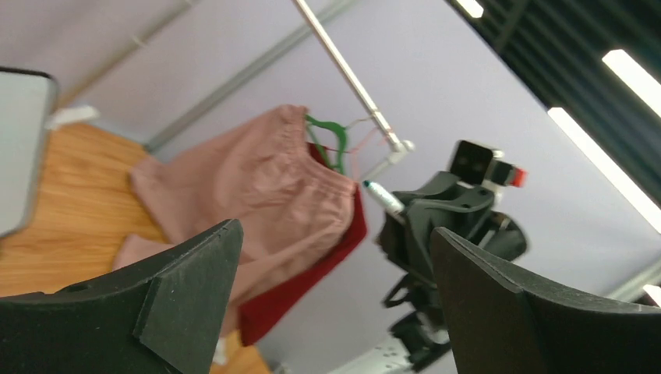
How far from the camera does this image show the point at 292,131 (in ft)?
2.48

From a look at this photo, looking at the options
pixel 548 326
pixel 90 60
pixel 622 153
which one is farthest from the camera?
pixel 622 153

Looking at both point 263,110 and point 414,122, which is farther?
point 263,110

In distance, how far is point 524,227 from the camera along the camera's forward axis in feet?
2.64

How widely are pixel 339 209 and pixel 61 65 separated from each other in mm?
617

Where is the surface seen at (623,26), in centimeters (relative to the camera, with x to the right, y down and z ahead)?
(149.0, -85.3, 172.5)

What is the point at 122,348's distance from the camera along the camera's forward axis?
2.69 inches

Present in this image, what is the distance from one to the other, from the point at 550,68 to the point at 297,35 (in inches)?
86.41

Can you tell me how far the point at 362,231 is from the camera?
60.2 cm

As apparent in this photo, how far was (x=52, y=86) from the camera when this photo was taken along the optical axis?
1.324 ft

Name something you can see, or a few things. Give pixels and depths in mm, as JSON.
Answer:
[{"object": "marker", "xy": [382, 195], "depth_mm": 203}]

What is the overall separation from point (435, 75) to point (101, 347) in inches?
37.40

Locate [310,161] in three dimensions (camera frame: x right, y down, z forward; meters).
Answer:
(-0.052, -0.058, 0.678)

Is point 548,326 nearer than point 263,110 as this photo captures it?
Yes

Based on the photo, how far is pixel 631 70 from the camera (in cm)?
179.7

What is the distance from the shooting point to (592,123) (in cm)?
233.9

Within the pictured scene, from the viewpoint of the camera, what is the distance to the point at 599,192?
788mm

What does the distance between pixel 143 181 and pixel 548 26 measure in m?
2.52
